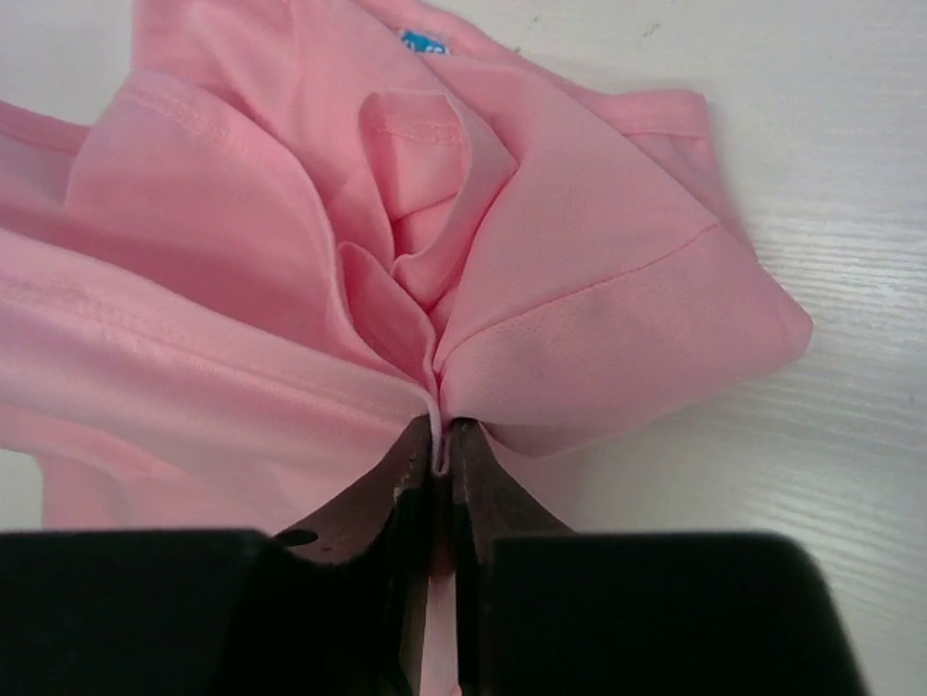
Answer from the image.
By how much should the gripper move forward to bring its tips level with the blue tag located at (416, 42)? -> approx. 12.8 centimeters
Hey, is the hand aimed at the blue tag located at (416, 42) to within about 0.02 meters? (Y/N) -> N
